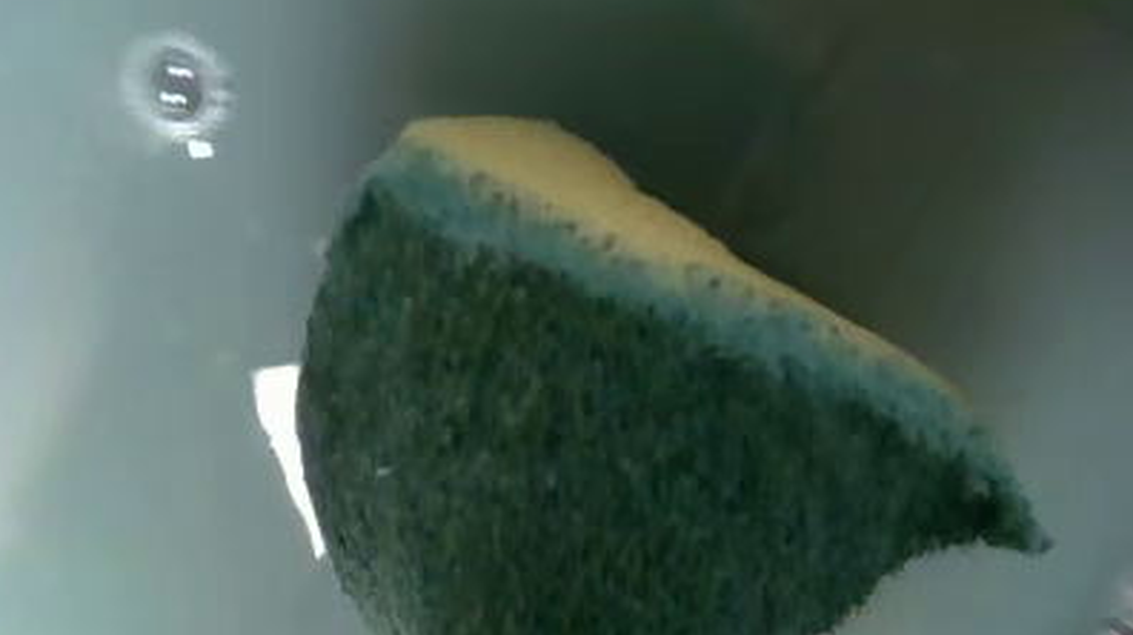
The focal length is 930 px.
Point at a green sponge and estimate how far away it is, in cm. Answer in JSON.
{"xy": [639, 461], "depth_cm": 6.6}
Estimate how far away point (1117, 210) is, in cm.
9.5
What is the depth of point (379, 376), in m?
0.073
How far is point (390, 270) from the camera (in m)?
0.072
